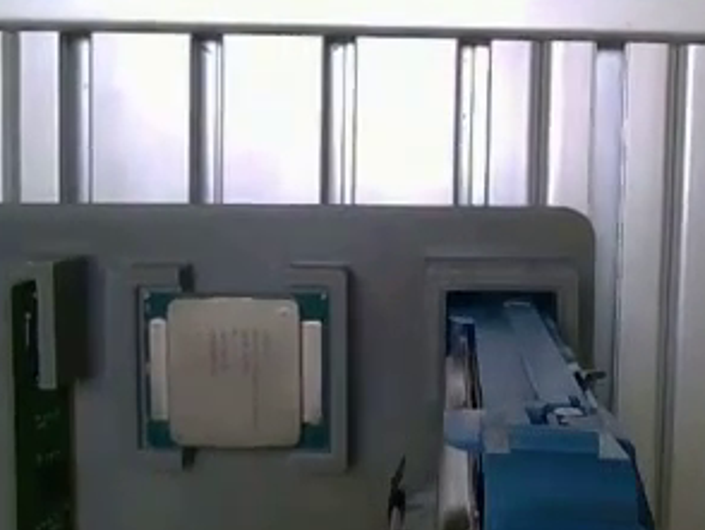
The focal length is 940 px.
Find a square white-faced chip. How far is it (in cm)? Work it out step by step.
Location: (233, 348)
Endpoints: (234, 298), (234, 447)
Span in pixels = 447 − 298 = 149 px
Actual span ≈ 4.2 cm
Depth = focal length × actual span ÷ span in pixels = 940 × 4.2 ÷ 149 = 26.5 cm
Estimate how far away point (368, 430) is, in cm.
27.5
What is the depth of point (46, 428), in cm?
26.5
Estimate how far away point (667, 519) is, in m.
0.284
